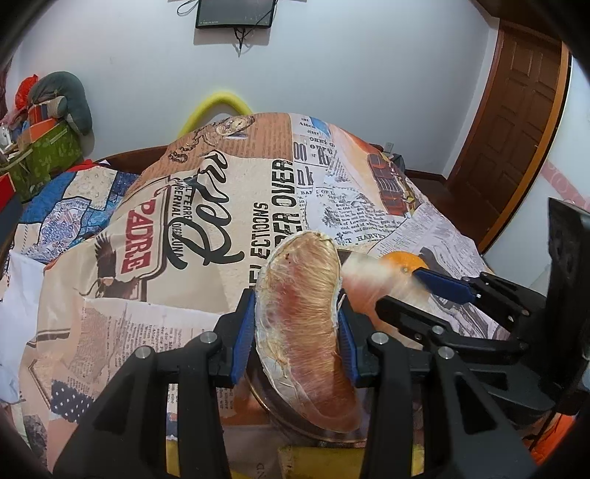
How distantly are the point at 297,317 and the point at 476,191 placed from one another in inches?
88.62

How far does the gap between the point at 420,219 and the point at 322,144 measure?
0.931 ft

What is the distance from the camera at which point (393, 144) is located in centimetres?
160.1

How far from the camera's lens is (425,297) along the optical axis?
160 mm

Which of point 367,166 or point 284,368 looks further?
point 367,166

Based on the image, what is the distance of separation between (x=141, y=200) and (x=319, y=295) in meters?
0.407

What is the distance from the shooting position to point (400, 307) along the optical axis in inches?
4.92

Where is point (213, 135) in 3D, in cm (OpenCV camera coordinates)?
(-19.1, -23.6, 46.2)

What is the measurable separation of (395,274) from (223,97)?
129.3 centimetres

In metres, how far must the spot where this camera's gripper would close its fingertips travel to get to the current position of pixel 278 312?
0.030

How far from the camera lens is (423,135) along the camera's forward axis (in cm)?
158.7

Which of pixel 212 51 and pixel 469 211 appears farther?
pixel 469 211

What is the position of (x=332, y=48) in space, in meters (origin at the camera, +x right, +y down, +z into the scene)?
(0.214, -1.120, 0.976)

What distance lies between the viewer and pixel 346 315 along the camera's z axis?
92 millimetres

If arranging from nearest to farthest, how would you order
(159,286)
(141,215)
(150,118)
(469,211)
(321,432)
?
(321,432), (159,286), (141,215), (150,118), (469,211)

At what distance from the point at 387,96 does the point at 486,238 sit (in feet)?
3.797

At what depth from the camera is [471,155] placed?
1.536 meters

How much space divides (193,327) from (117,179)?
732mm

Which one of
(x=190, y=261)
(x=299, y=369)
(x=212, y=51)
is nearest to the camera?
(x=299, y=369)

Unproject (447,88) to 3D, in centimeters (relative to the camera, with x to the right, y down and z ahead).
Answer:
(124.9, -123.1, 125.0)

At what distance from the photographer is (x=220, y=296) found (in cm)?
19.9

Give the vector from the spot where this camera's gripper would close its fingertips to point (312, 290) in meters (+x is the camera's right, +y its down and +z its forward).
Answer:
(0.008, -0.011, -0.030)

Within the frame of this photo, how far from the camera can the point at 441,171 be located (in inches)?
76.67

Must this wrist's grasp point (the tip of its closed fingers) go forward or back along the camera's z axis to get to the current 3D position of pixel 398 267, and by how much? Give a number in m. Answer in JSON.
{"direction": "forward", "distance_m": 0.057}

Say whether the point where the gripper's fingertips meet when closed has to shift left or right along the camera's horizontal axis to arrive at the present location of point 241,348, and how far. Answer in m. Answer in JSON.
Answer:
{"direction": "left", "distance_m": 0.020}

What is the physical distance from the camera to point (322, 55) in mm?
1003
